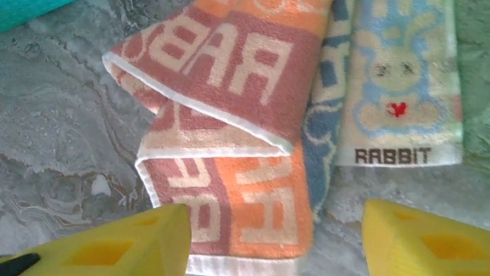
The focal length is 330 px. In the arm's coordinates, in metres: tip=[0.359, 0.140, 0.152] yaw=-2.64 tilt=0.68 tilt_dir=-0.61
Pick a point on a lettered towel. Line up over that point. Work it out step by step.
Lettered towel: at (247, 101)
Where the gripper would land: (344, 175)
Gap right in the picture ~ -0.050 m
Gap up in the picture ~ 0.048 m
Picture right, in the arm's axes = (cos(yaw), sin(yaw)) = (cos(-2.64), sin(-2.64)) = (-0.877, -0.481)
Picture up, in the arm's axes = (-sin(yaw), cos(yaw)) = (0.481, -0.877)
Move = gap right * picture right + gap up * picture up = -0.050 * (-0.877, -0.481) + 0.048 * (0.481, -0.877) = (0.067, -0.018) m
New position = tip + move = (0.359, 0.140) + (0.067, -0.018) = (0.426, 0.122) m
Distance to move = sqrt(0.067**2 + (-0.018)**2) = 0.069 m
Lined up before the move (within 0.02 m)? 0.069 >= 0.02, so no
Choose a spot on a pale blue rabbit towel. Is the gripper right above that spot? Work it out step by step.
Pale blue rabbit towel: at (398, 58)
Where the gripper would land: (344, 175)
Gap right in the picture ~ 0.040 m
Gap up in the picture ~ 0.074 m
Picture right, in the arm's axes = (cos(yaw), sin(yaw)) = (cos(-2.64), sin(-2.64)) = (-0.877, -0.481)
Picture up, in the arm's axes = (-sin(yaw), cos(yaw)) = (0.481, -0.877)
Move = gap right * picture right + gap up * picture up = 0.040 * (-0.877, -0.481) + 0.074 * (0.481, -0.877) = (0.001, -0.084) m
New position = tip + move = (0.359, 0.140) + (0.001, -0.084) = (0.360, 0.056) m
Distance to move = sqrt(0.001**2 + (-0.084)**2) = 0.084 m
Lined up (within 0.02 m)? 0.084 >= 0.02, so no
